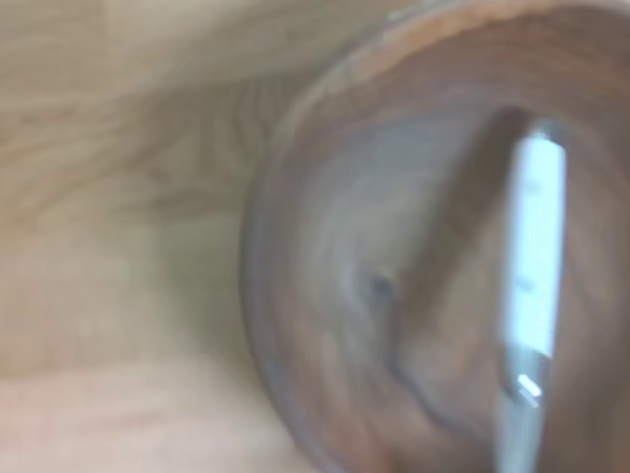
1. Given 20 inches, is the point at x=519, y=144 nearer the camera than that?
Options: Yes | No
Yes
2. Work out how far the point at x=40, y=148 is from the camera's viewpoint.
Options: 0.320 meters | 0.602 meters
0.320 meters
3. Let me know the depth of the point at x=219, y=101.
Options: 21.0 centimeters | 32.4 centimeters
32.4 centimeters
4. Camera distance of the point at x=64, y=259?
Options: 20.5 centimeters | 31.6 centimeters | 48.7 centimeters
31.6 centimeters
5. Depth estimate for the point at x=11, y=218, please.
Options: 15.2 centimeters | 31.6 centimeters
31.6 centimeters
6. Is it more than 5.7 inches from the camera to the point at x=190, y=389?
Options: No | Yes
Yes
